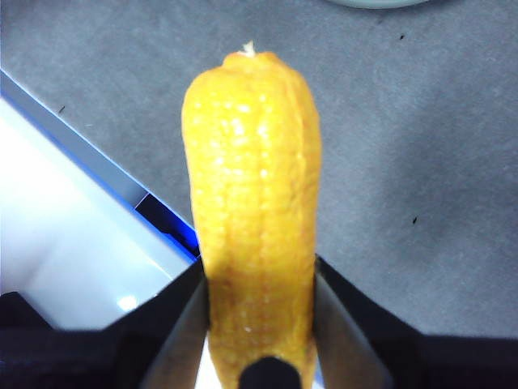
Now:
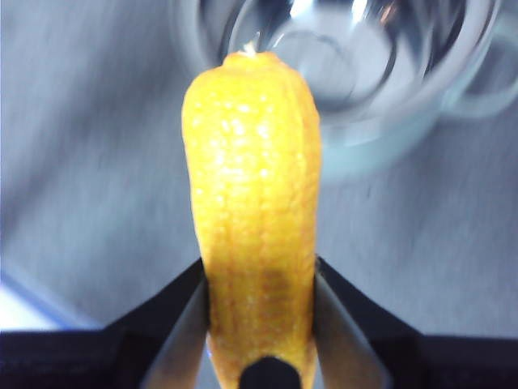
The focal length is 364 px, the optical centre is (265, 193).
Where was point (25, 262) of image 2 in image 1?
[10, 59]
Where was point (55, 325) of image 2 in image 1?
[33, 128]
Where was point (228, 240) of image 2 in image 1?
moved
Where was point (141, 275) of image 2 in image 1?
[134, 90]
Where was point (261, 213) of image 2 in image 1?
moved
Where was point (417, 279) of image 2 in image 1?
[433, 139]
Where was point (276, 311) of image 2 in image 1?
moved
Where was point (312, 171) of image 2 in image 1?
moved
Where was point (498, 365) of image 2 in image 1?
on the gripper
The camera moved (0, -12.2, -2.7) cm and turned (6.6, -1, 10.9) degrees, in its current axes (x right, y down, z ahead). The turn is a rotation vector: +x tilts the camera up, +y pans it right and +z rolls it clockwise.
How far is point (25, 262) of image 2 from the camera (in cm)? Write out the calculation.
Match in image 1: (10, 59)
Lens distortion: small
Corrected for the turn = (10, 59) rotated by (-6.6, 1, -10.9) degrees = (10, 153)
Parallax in y = 153 - 262 = -109 px
Pixels from centre = 153 - 193 = -40 px
Depth = (focal length * move down - pixels from centre * move ahead) / parallax = (364 * (-12.2) - (-40) * (-2.7)) / (-109) = (-4440.8 - 108) / (-109) = -4548.8 / (-109) = 41.7 cm
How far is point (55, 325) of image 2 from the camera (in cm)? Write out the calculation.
Match in image 1: (33, 128)
Lens distortion: small
Corrected for the turn = (33, 128) rotated by (-6.6, 1, -10.9) degrees = (39, 214)
Parallax in y = 214 - 325 = -111 px
Pixels from centre = 214 - 193 = 21 px
Depth = (focal length * move down - pixels from centre * move ahead) / parallax = (364 * (-12.2) - 21 * (-2.7)) / (-111) = (-4440.8 - (-56.7)) / (-111) = -4384.1 / (-111) = 39.5 cm
